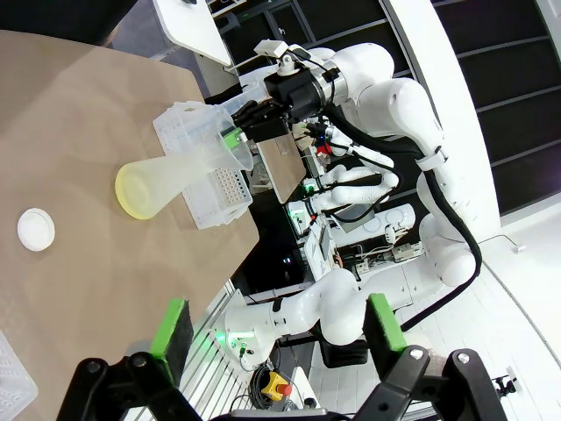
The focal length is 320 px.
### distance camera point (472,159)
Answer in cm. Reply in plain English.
The depth of point (472,159) is 380.7 centimetres.

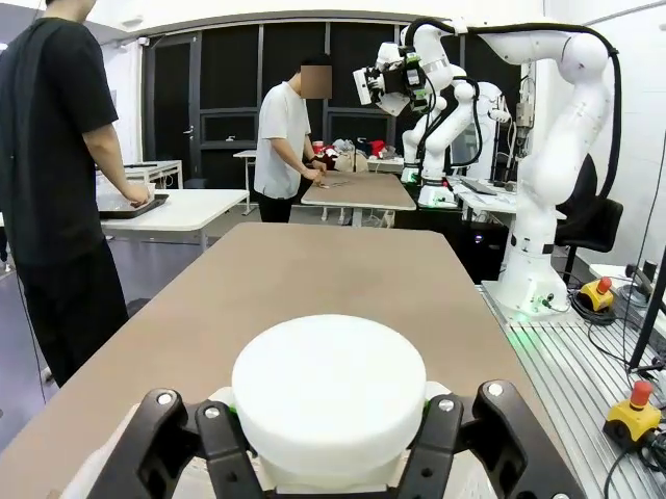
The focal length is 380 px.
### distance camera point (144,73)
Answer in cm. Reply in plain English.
The depth of point (144,73) is 442.0 centimetres.

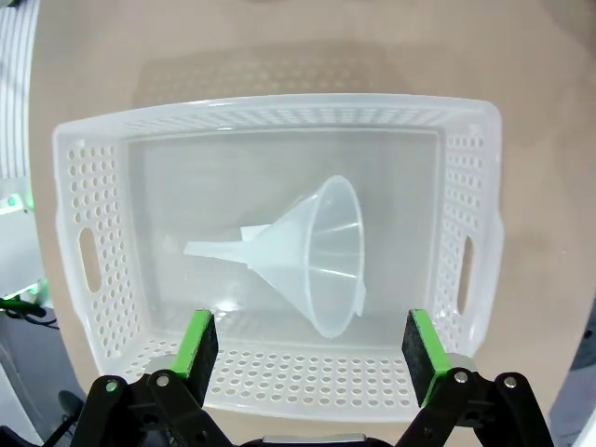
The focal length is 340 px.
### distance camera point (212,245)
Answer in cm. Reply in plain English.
The depth of point (212,245) is 27.5 centimetres.

